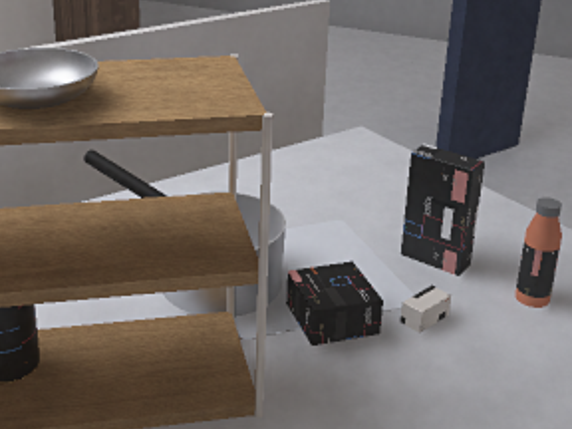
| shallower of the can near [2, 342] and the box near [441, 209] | the can |
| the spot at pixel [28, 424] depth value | 36.5 in |
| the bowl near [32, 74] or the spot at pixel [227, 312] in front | the bowl near [32, 74] |
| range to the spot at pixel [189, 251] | 36.2 in |
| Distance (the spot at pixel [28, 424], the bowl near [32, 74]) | 14.3 in |
